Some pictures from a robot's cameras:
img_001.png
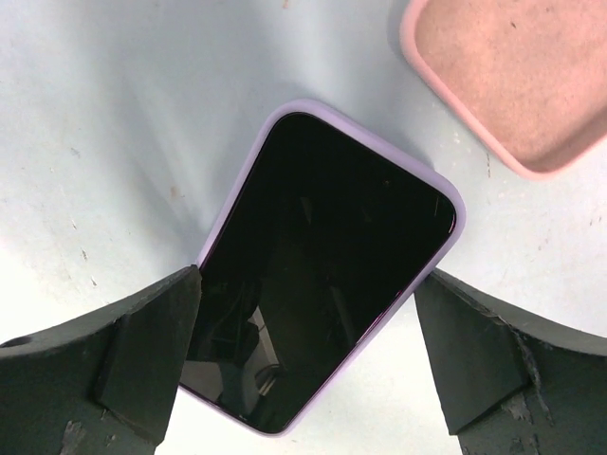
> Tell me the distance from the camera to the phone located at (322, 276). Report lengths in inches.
approximately 5.7 in
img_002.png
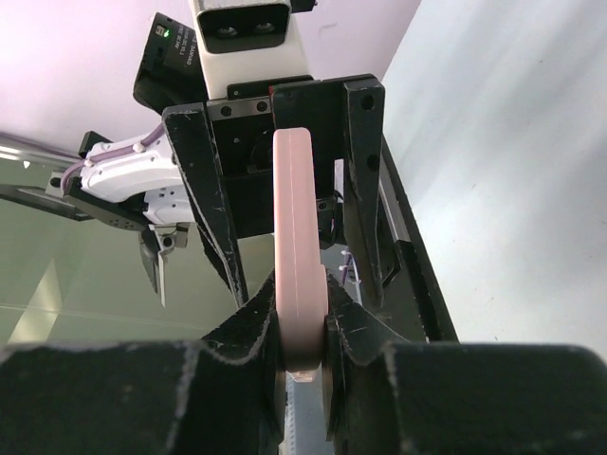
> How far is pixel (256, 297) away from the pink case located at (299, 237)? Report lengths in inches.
approximately 0.8 in
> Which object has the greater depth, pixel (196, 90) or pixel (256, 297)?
pixel (196, 90)
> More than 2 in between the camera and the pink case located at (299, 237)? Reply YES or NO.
YES
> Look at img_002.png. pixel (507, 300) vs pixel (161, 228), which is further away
pixel (161, 228)
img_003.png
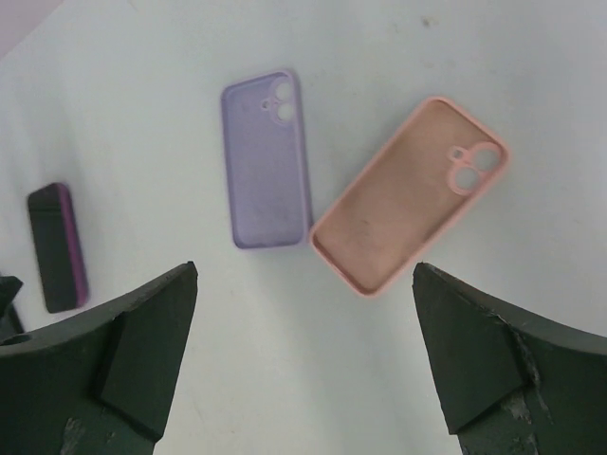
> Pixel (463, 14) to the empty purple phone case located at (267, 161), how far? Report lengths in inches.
approximately 7.3 in
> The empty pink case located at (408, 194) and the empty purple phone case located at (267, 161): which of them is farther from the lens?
the empty purple phone case
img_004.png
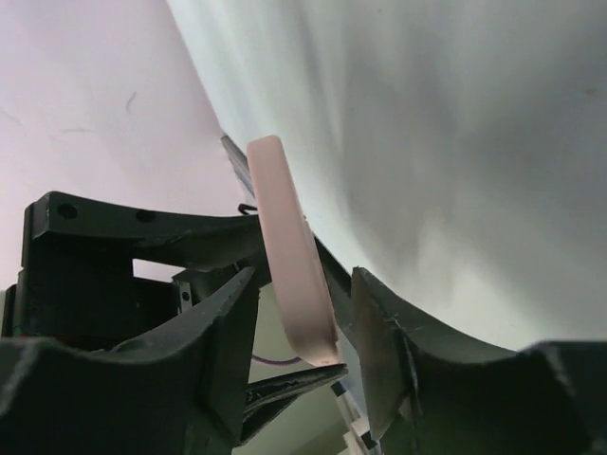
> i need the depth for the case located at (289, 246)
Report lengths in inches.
approximately 5.1 in
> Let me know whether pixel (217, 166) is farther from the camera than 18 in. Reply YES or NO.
YES
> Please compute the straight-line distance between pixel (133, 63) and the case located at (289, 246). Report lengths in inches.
approximately 22.9 in
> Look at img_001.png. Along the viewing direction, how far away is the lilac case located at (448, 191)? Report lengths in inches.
approximately 5.0 in
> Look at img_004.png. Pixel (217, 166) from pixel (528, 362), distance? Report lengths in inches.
approximately 28.8 in
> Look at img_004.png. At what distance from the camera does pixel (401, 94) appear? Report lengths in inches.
approximately 5.2 in
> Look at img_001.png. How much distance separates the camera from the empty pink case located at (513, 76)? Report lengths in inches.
approximately 4.7 in
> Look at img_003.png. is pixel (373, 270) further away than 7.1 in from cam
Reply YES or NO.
YES
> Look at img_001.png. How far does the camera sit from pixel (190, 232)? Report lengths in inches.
approximately 6.1 in
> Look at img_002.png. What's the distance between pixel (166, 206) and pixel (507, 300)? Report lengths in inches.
approximately 16.5 in
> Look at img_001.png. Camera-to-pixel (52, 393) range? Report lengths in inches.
approximately 2.6 in
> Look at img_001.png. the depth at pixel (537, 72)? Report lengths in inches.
approximately 4.6 in
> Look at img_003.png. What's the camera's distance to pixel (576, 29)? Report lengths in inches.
approximately 9.4 in
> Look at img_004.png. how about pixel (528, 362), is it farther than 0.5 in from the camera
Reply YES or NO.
YES
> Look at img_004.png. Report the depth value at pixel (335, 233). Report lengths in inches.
approximately 11.8 in
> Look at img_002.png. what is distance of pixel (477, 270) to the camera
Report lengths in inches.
approximately 13.9 in
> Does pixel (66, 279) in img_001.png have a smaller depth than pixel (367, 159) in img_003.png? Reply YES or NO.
YES
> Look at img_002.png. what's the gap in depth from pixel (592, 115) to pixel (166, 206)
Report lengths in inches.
approximately 9.2 in
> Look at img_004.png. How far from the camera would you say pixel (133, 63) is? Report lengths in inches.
approximately 22.6 in
